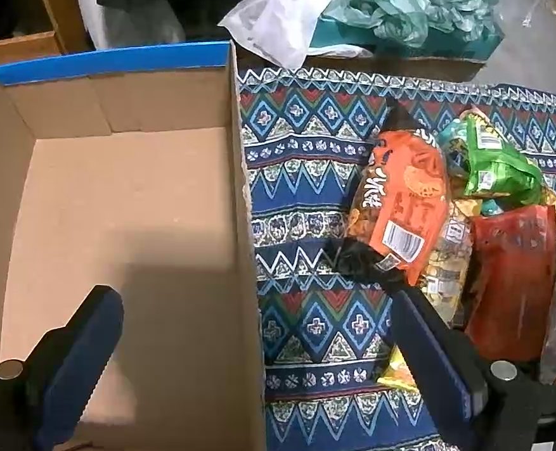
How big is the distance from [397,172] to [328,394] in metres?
0.185

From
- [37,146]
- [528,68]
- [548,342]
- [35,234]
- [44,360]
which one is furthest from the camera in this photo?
[528,68]

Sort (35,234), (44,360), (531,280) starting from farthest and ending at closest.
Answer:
(35,234) → (531,280) → (44,360)

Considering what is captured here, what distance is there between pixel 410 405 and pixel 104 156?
14.36 inches

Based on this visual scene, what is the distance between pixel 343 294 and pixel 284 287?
4.8 cm

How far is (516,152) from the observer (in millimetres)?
318

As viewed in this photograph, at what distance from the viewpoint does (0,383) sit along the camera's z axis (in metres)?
0.061

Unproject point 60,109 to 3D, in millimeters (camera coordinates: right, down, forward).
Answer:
(-210, -108, 320)

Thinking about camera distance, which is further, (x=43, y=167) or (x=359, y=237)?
(x=43, y=167)

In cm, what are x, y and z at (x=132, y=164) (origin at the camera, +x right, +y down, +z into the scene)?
(-14.1, -5.8, 35.7)

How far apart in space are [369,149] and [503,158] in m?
0.136

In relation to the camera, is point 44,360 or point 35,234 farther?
point 35,234

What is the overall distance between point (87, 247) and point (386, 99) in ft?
1.128

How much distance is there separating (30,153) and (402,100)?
1.354 ft

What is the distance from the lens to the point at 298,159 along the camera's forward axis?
1.161 ft

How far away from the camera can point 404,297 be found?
10.5 centimetres

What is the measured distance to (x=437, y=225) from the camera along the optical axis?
29.2 cm

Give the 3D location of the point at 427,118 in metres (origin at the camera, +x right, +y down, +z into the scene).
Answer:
(0.172, -0.117, 0.407)

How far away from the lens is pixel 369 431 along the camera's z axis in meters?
0.270

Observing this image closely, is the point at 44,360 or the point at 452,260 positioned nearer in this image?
the point at 44,360

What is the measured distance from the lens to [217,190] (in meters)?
0.353

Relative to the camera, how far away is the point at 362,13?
0.450 m

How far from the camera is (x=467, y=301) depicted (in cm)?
29.5
